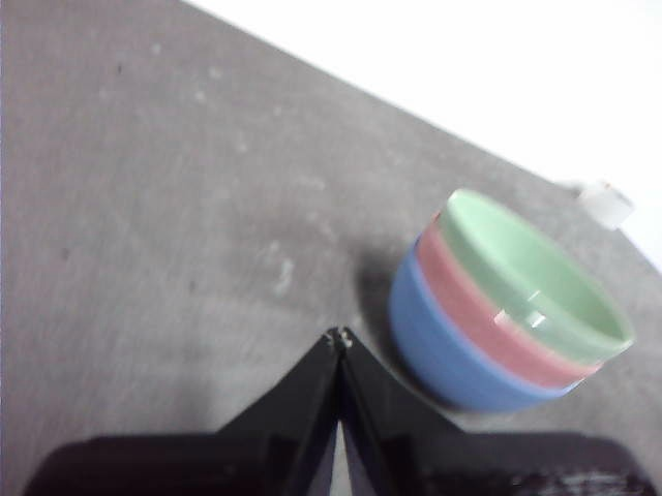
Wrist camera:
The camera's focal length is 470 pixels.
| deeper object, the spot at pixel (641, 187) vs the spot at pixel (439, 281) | spot at pixel (641, 187) |
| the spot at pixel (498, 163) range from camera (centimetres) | 96.5 |
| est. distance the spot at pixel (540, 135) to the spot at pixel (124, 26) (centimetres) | 82.5 |
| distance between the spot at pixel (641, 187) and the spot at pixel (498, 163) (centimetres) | 43.5 |
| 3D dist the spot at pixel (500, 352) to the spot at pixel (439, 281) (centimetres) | 5.6 |
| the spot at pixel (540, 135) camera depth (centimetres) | 101.1 |
